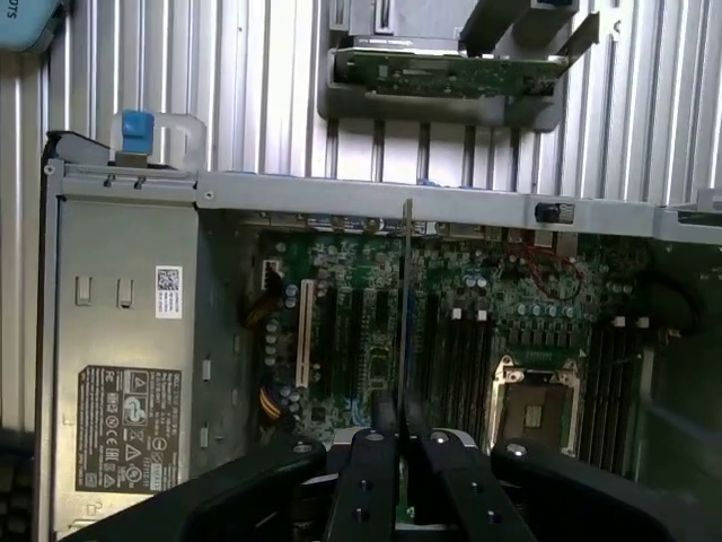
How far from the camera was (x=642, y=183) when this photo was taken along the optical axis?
1.285 ft

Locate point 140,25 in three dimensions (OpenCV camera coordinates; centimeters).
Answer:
(-18.2, -20.8, 36.4)

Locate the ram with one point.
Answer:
(405, 315)

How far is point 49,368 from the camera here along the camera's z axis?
0.21 metres

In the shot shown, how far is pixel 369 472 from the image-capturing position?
9.1 cm

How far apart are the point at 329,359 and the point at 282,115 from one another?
208mm

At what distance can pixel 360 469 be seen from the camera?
0.09 m

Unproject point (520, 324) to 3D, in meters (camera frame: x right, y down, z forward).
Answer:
(0.135, 0.041, 0.372)

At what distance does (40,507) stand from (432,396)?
0.884 ft

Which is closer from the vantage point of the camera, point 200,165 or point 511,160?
point 200,165

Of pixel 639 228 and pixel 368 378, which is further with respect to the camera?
pixel 368 378

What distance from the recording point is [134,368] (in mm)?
218

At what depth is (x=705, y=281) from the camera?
317 millimetres

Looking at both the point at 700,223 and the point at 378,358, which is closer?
the point at 700,223

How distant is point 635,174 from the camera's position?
1.283ft

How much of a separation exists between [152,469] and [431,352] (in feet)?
0.72

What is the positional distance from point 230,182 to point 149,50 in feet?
0.79

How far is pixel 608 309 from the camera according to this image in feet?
1.23
